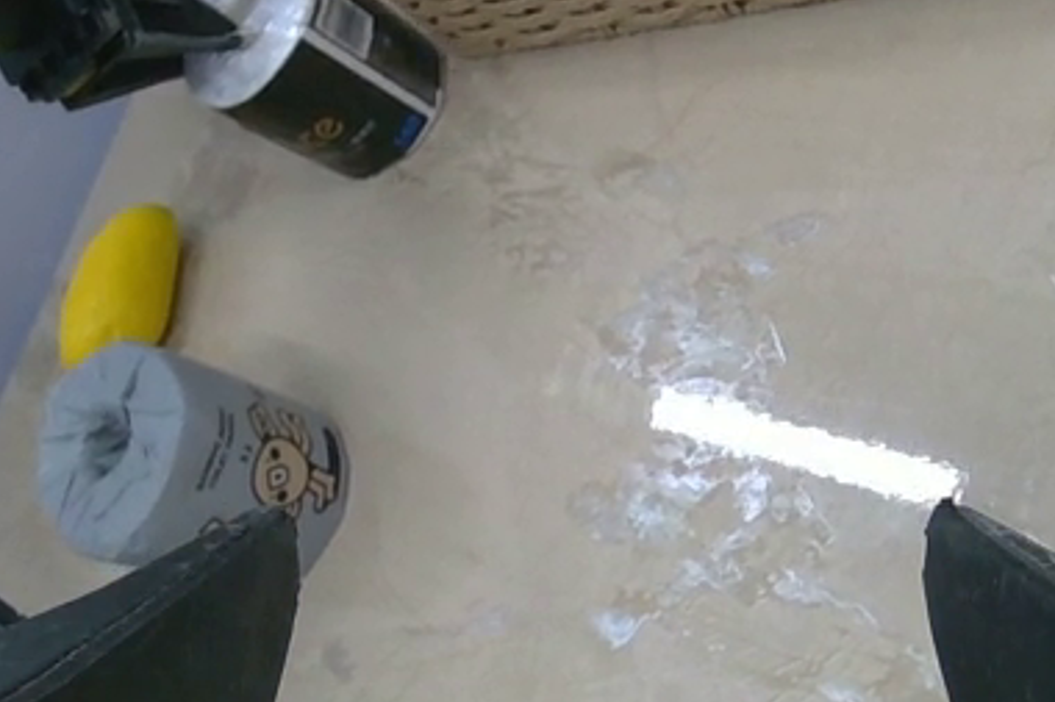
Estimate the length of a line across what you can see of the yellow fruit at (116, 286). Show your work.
Actual size ≈ 6.0 cm
Opposite edges: (71, 280), (173, 295)
Apparent size = √((173 − 71)² + (295 − 280)²) = 103 px
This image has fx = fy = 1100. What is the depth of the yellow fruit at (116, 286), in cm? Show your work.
Distance from the camera = focal length × actual size / apparent size = 1100 × 6.0 / 103 = 64.1 cm
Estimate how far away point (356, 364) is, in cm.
59.6
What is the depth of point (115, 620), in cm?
9.7
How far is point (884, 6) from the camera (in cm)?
48.9
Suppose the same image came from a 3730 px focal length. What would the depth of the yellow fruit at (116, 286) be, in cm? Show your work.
Distance from the camera = focal length × actual size / apparent size = 3730 × 6.0 / 103 = 217.3 cm
